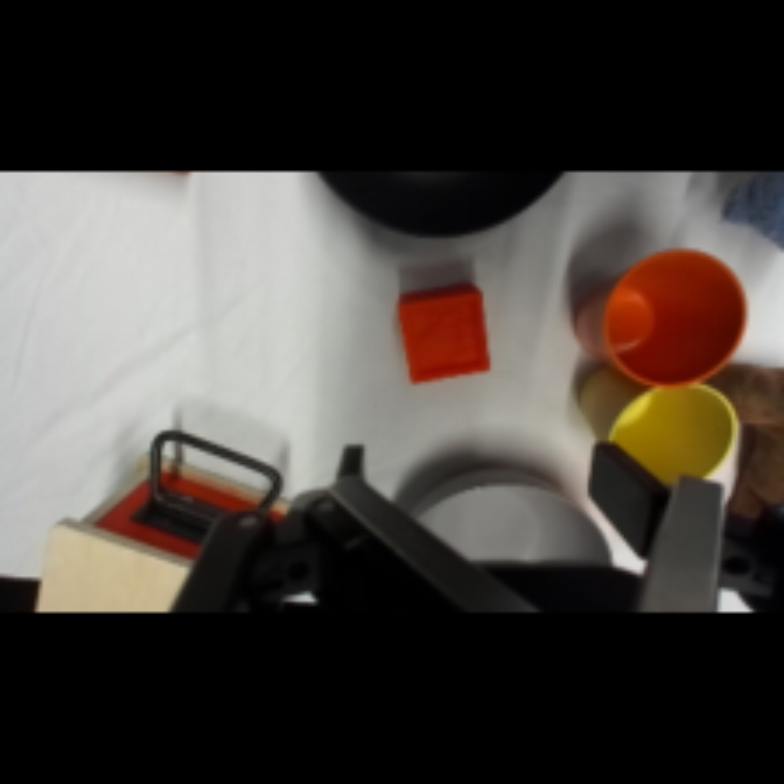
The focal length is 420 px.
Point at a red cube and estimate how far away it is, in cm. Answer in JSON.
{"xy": [446, 330], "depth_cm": 28.8}
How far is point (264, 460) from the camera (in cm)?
38.0
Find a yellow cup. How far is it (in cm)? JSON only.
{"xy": [691, 432], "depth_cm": 30.5}
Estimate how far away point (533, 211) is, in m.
0.31
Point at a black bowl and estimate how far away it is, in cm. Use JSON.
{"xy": [411, 201], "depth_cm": 29.0}
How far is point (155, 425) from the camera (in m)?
0.37
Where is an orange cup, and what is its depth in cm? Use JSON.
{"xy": [680, 316], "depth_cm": 29.5}
